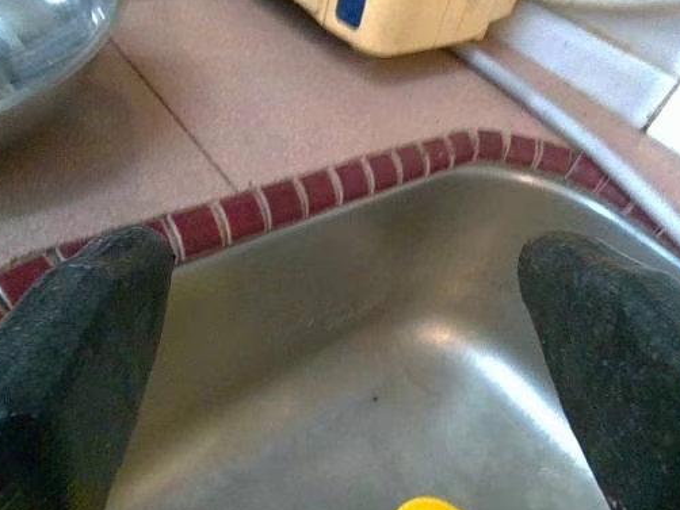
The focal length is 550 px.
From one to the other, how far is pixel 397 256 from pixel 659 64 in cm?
19.9

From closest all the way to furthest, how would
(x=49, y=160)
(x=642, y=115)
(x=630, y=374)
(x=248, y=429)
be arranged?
(x=630, y=374) < (x=49, y=160) < (x=248, y=429) < (x=642, y=115)

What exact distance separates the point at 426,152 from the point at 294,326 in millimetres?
111

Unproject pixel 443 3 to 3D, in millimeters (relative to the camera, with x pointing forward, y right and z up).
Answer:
(280, 55, 135)

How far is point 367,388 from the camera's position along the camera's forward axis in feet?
1.08

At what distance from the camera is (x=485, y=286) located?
32.6 cm

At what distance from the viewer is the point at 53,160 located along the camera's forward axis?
202 mm

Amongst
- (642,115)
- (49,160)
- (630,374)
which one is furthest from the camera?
(642,115)

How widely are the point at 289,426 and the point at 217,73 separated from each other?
0.640ft

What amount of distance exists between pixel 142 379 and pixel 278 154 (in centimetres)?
16.6

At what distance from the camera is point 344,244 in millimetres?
257

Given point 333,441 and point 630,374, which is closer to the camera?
point 630,374

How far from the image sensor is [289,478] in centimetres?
28.5

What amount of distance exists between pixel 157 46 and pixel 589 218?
249mm

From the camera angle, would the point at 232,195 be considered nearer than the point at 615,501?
No

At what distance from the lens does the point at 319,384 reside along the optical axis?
318 mm

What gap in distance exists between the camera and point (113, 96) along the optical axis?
0.24 meters

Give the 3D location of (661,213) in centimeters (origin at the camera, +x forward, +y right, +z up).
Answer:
(26.7, 15.9, 2.1)

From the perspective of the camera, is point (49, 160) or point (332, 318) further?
point (332, 318)

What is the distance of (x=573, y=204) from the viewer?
0.950ft

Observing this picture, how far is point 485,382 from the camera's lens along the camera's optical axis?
0.35m

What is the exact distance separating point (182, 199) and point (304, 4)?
0.15 meters

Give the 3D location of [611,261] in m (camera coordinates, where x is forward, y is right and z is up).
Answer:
(0.079, 0.040, -0.001)
